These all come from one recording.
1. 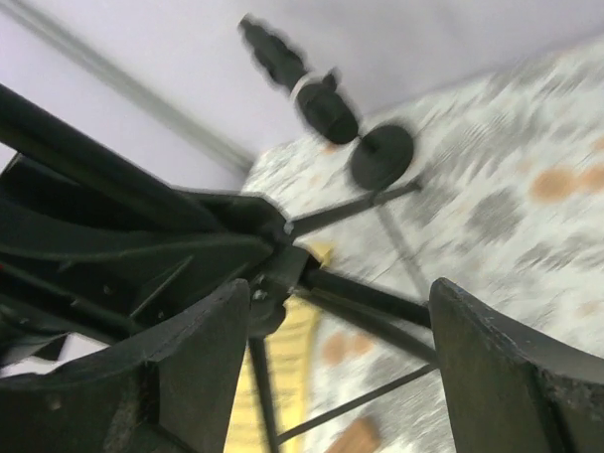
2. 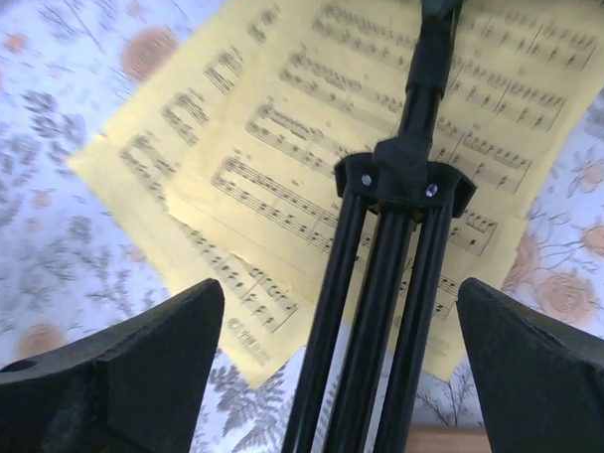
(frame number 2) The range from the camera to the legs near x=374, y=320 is 19.7 centimetres.
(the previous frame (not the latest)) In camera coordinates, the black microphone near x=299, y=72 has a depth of 41.5 centimetres.
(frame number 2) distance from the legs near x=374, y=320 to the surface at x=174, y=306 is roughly 10.6 centimetres
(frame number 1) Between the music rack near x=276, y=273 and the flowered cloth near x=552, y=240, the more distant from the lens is the flowered cloth.
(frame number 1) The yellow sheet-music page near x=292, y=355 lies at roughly 53.2 centimetres from the camera.
